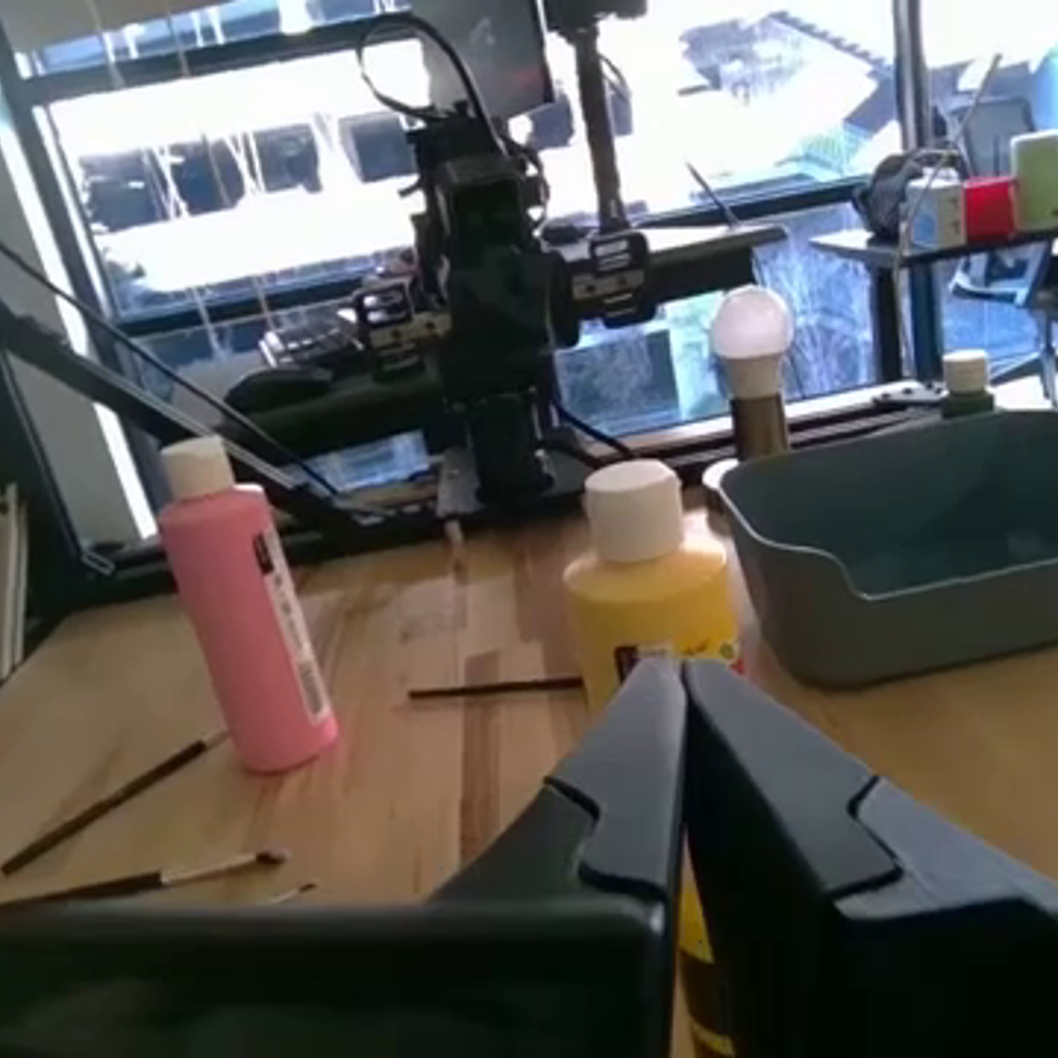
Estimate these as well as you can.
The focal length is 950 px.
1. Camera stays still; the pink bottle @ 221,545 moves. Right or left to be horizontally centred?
right
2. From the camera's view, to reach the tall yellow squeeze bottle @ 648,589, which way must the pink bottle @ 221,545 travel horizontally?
right
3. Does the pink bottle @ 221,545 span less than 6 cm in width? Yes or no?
yes
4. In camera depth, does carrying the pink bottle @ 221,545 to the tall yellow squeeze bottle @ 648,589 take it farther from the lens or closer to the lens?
closer
